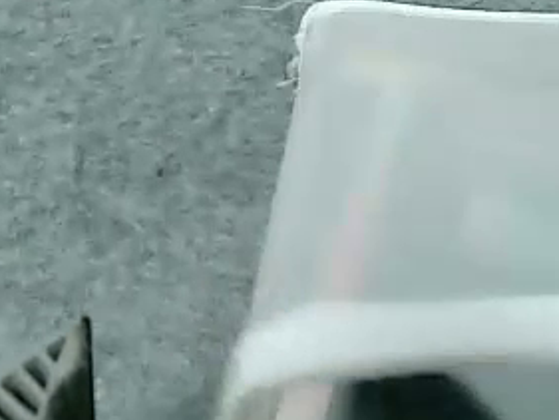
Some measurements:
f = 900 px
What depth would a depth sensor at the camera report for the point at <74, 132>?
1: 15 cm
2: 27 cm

2

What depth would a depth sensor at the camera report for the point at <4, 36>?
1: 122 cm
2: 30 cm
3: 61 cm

2

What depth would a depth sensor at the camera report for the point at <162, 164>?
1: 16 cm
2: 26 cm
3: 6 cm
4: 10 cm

2

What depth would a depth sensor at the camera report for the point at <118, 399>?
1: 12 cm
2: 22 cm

2

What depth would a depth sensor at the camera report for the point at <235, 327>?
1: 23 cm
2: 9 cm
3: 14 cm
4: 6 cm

1

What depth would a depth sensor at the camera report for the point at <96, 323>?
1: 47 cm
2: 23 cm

2

